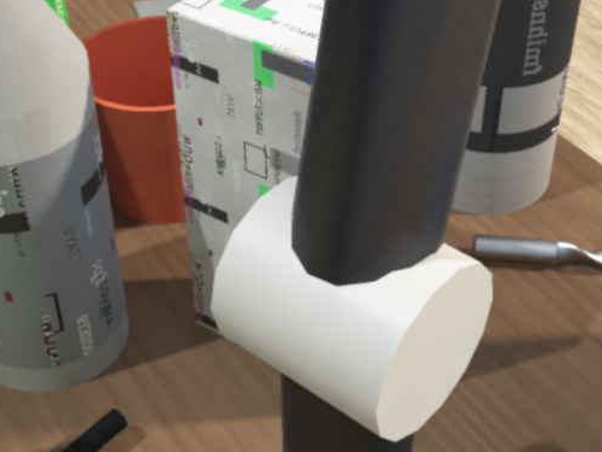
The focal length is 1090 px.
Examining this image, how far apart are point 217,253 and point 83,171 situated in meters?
0.07

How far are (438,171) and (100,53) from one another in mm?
331

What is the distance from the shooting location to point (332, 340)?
27.9cm

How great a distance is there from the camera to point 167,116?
50.5 cm

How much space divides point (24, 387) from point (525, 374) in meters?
0.22

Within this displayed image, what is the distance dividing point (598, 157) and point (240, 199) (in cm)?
148.1

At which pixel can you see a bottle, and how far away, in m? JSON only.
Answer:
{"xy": [12, 162], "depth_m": 0.398}

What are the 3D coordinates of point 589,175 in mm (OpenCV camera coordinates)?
(158, -28, 592)

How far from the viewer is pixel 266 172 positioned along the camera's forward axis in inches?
16.51

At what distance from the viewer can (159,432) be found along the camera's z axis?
46.2 cm

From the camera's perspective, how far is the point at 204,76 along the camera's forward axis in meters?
0.41

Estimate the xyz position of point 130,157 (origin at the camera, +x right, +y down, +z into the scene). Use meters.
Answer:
(-0.083, -0.033, 0.528)

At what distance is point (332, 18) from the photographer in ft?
0.83

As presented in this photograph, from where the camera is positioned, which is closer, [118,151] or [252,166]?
[252,166]

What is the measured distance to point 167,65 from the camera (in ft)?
1.90

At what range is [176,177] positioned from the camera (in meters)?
0.54
